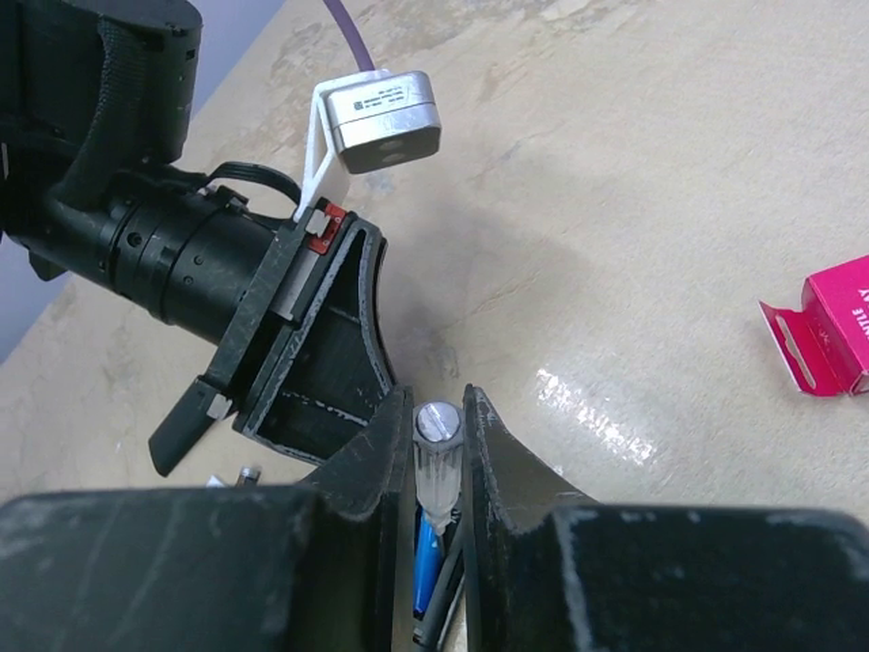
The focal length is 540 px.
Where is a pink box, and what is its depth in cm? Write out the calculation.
Position in the image: (822, 340)
Opposite edges: (814, 275), (814, 394)
Size in the image = 394 - 275 = 119 px
Actual size ~ 4.1 cm
Depth = focal length * actual size / size in the image = 540 * 4.1 / 119 = 18.6 cm
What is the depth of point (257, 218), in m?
0.233
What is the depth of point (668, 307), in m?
0.232
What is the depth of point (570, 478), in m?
0.223
